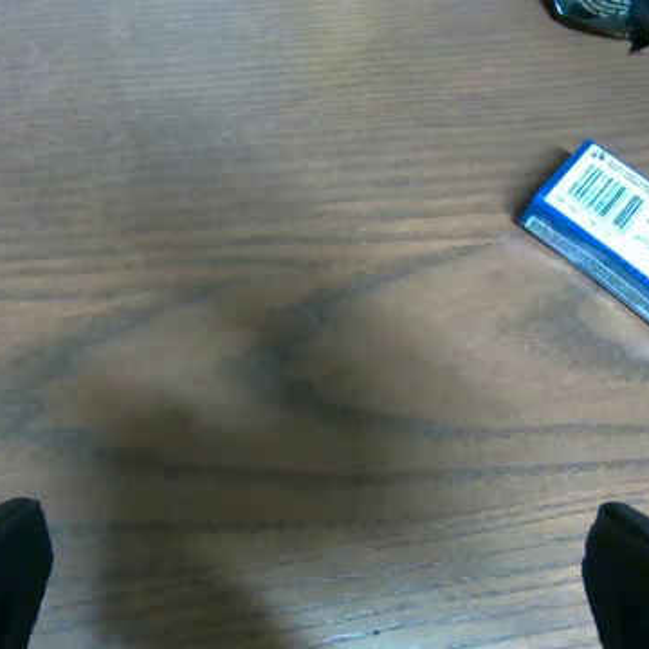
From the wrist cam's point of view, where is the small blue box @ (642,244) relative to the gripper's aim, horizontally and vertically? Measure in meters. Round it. 0.12 right, 0.01 up
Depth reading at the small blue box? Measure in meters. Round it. 0.20
